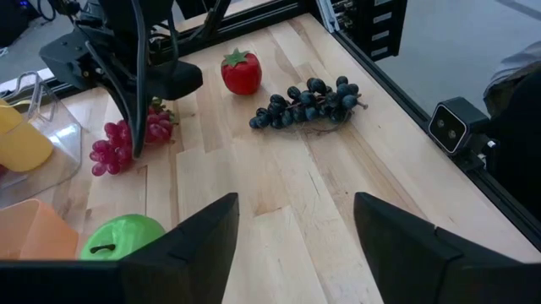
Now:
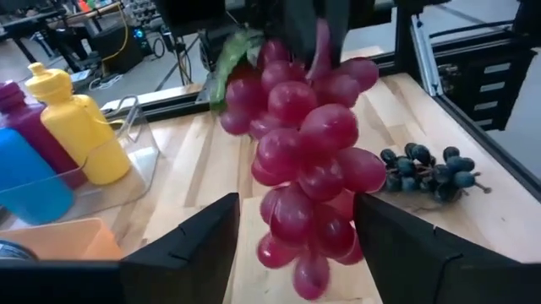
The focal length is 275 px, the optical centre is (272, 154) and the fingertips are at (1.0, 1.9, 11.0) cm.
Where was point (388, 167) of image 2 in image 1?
[295, 102]
